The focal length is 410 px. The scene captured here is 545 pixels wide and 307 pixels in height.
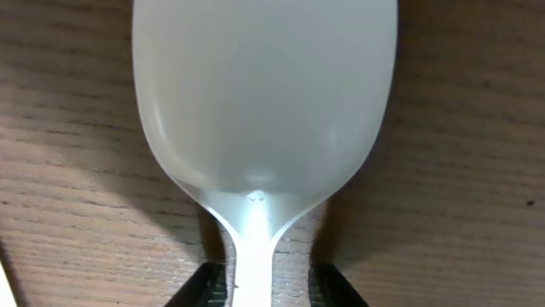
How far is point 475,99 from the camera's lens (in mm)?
67

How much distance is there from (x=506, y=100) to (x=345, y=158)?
0.094 feet

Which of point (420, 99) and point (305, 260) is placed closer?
point (420, 99)

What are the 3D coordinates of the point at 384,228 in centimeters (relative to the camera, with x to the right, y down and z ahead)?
(2.4, 1.6, 8.9)

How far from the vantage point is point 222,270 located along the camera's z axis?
0.093 meters

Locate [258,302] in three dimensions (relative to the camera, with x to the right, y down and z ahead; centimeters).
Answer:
(-0.3, 3.4, 9.5)

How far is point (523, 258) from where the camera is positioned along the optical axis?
0.318ft

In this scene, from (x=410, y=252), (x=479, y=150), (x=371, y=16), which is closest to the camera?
(x=371, y=16)

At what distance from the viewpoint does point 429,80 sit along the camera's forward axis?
0.064 metres

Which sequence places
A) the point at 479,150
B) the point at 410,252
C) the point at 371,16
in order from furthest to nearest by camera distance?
the point at 410,252 → the point at 479,150 → the point at 371,16

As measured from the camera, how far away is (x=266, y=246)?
7.9cm

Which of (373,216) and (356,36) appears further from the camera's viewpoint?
(373,216)

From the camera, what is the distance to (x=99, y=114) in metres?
0.067

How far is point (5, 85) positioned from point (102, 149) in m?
0.018

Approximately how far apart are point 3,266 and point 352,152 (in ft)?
0.286

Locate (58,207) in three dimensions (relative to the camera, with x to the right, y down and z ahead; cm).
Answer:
(-4.4, 1.1, 8.2)

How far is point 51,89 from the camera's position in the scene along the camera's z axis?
63mm

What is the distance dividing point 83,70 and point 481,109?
0.065 metres

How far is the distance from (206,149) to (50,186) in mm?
37

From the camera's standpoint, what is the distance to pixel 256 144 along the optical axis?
2.44 inches

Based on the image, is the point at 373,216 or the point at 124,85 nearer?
the point at 124,85

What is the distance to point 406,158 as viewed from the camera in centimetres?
7.5

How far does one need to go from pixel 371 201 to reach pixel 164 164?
0.136 ft
